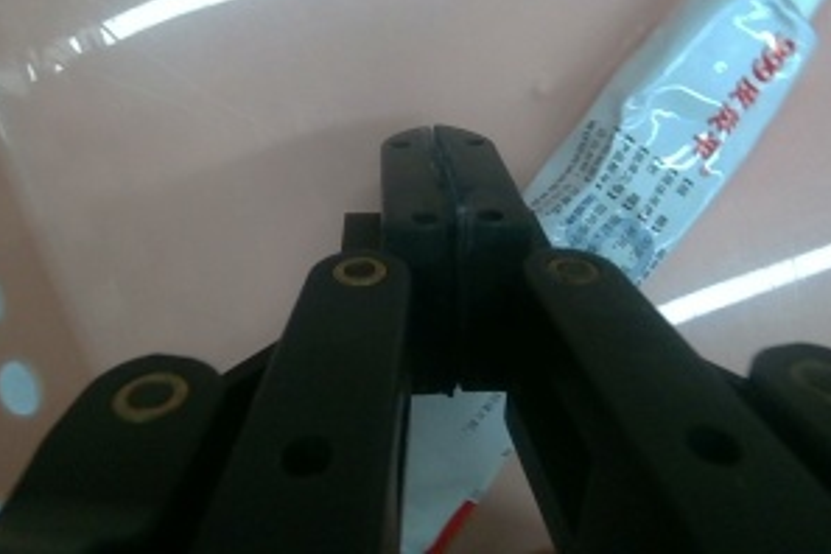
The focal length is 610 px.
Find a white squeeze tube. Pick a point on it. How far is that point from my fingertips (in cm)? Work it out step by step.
Where the fingertips would meet: at (427, 192), depth ~ 10.8 cm
White squeeze tube: at (628, 183), depth ~ 10.0 cm
Forward = object depth - fingertip depth = 10.0 - 10.8 = -0.8 cm
Right of the fingertips ~ 3.3 cm
Down from the fingertips ~ -0.1 cm
Distance = sqrt(forward**2 + right**2 + down**2) = sqrt((-0.8)**2 + 3.3**2 + (-0.1)**2) = 3.4 cm
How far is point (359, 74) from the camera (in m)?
0.111
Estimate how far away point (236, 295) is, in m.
0.113
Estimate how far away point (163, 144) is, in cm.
11.1
